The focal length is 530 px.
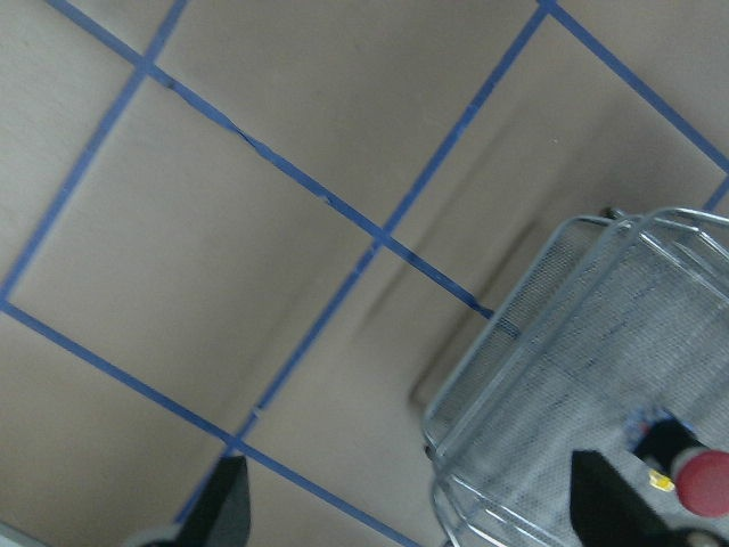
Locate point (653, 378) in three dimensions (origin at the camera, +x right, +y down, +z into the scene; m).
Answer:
(0.273, 0.101, 0.505)

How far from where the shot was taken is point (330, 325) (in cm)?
48.5

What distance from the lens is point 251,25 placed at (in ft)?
1.394

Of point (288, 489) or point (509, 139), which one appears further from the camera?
point (288, 489)

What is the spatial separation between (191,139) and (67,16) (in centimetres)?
13.0

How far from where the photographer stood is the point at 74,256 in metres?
0.452

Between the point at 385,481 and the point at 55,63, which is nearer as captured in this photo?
the point at 55,63

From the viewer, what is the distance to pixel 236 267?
466 millimetres

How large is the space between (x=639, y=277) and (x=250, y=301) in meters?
0.354

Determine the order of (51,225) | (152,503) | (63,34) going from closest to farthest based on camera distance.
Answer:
1. (63,34)
2. (51,225)
3. (152,503)

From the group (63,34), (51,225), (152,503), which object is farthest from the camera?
(152,503)

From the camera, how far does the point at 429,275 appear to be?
48.2 centimetres

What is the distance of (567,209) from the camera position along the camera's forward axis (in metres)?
0.480

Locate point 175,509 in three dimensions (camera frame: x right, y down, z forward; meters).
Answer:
(-0.184, 0.228, 0.510)

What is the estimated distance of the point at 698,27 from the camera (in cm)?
45.5

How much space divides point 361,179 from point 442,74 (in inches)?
4.34

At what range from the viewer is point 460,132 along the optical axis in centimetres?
45.7

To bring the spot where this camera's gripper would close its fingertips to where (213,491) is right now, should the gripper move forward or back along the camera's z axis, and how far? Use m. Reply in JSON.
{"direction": "back", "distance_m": 0.036}

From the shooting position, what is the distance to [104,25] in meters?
0.416

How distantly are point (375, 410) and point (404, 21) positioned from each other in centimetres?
34.6

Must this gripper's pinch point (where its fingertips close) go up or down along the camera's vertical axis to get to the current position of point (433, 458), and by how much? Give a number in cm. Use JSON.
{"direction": "down", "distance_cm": 12.0}

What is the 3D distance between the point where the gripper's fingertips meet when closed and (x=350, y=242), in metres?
0.322

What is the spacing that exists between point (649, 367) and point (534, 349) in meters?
0.115

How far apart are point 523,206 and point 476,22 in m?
0.161

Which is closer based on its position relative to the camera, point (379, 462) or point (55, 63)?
point (55, 63)

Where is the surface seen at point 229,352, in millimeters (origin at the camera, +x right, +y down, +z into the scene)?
(-125, 72, 482)

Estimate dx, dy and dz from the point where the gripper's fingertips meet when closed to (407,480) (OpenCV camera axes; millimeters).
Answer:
(28, 147, 365)
